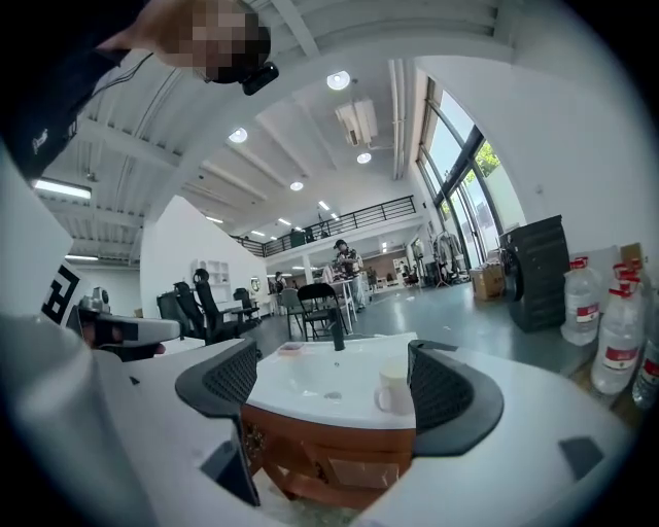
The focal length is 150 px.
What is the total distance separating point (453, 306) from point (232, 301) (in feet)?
15.965

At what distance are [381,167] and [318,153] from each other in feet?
9.000

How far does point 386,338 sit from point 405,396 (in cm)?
40.5

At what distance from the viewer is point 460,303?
6.545 ft

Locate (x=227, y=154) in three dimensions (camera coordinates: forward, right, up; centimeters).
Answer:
(413.5, -363.4, 385.7)

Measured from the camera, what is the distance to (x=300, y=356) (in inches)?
21.83

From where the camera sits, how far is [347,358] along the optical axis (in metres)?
0.490

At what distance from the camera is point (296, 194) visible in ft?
21.868

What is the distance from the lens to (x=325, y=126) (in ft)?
12.972

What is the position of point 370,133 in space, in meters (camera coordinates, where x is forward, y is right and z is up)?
(3.998, 1.249, 4.219)

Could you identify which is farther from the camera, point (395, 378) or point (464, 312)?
point (464, 312)

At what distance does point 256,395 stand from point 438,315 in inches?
89.66

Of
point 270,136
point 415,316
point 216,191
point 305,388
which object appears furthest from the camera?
point 216,191

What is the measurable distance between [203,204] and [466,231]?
374.40 inches

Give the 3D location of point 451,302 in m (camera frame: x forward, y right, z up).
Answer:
(2.206, 2.042, -0.629)

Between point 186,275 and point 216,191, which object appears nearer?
point 186,275

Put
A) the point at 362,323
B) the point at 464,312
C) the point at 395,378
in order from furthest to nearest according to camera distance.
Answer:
the point at 362,323 > the point at 464,312 > the point at 395,378

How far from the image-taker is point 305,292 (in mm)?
1672

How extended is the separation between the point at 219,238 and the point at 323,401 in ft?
15.440

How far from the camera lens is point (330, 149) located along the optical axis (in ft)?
16.345

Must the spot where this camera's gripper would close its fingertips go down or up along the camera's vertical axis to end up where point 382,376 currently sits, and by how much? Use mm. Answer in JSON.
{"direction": "down", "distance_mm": 134}

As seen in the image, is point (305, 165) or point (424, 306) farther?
point (305, 165)

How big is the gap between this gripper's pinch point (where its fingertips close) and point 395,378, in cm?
19.1

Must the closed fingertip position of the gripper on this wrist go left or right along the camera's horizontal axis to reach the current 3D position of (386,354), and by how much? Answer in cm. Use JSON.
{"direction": "right", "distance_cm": 19.1}

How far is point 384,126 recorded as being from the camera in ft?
12.358

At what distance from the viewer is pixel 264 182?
6.119 metres

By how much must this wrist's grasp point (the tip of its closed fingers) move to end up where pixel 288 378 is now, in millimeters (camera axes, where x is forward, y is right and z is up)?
(313, -127, -307)
